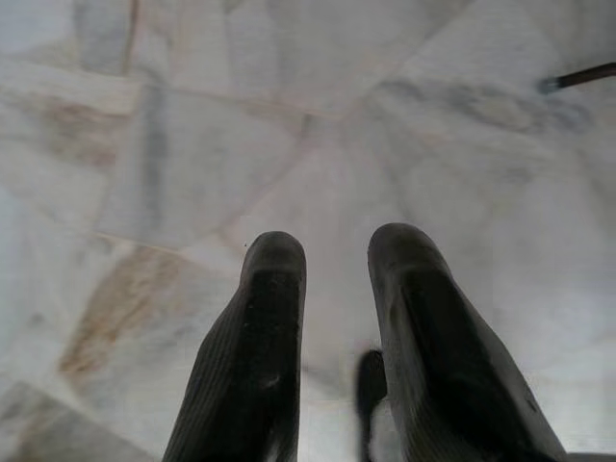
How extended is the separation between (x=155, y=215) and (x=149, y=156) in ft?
0.42

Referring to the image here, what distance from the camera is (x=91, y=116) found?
2.674 feet

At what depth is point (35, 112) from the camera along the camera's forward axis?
82.9cm

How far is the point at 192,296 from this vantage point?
691 millimetres

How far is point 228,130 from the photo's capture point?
0.78 m

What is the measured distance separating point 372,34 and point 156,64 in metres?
0.46

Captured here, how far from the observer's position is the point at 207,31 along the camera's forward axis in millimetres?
827

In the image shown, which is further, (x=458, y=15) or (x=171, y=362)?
(x=458, y=15)

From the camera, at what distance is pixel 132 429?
2.176 feet

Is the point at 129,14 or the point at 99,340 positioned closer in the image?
the point at 99,340

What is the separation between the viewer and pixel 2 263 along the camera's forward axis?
30.32 inches

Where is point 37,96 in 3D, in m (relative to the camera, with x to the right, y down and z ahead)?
(-0.589, -0.284, 0.834)

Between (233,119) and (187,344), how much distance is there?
1.435ft

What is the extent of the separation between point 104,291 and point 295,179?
0.41 m

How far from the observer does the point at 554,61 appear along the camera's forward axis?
80.8 cm

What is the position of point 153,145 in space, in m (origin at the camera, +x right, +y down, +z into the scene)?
(-0.320, -0.168, 0.789)

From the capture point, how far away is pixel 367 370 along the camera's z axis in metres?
0.64

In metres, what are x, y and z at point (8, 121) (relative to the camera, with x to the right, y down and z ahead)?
(-0.648, -0.229, 0.830)

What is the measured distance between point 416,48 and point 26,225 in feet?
2.88

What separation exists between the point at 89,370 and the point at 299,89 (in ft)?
2.17

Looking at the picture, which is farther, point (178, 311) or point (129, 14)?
point (129, 14)
